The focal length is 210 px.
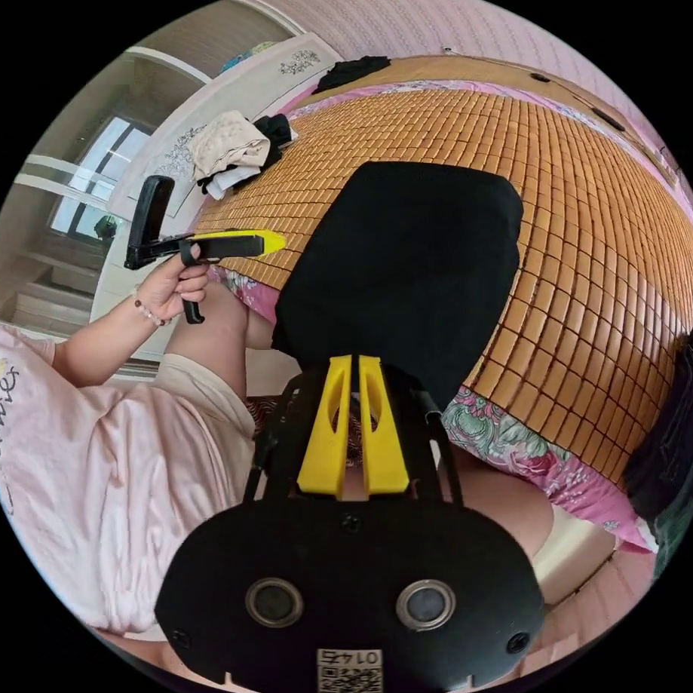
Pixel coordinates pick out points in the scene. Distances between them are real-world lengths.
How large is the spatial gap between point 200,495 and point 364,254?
339 millimetres

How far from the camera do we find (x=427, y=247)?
0.714 feet

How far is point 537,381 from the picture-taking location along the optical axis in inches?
6.31

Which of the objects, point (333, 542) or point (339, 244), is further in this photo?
point (339, 244)

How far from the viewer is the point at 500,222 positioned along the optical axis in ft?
0.59

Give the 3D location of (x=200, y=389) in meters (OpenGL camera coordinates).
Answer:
(-0.240, -0.067, -0.294)

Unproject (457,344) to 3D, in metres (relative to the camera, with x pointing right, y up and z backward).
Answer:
(0.113, 0.003, -0.198)

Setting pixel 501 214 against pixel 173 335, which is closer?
pixel 501 214

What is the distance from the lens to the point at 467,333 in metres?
0.20

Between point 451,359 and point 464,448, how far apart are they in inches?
4.46

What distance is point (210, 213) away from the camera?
67.3cm

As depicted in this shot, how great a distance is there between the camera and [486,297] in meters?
0.19

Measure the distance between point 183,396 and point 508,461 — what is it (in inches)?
17.50

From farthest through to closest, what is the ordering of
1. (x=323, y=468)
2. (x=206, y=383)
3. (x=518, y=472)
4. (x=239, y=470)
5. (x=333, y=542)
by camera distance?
(x=206, y=383) → (x=239, y=470) → (x=518, y=472) → (x=323, y=468) → (x=333, y=542)

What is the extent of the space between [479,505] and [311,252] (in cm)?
38.5

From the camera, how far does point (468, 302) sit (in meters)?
0.20

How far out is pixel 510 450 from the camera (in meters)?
0.17

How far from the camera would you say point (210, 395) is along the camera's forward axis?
30.0 cm

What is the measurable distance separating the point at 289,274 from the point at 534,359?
0.37 m

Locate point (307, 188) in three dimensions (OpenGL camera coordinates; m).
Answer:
(-0.087, 0.345, -0.385)

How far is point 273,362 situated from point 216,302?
26.57 inches

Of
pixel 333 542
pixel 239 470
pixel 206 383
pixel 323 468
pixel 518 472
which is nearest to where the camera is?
pixel 333 542

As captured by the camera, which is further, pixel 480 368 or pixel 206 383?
pixel 206 383
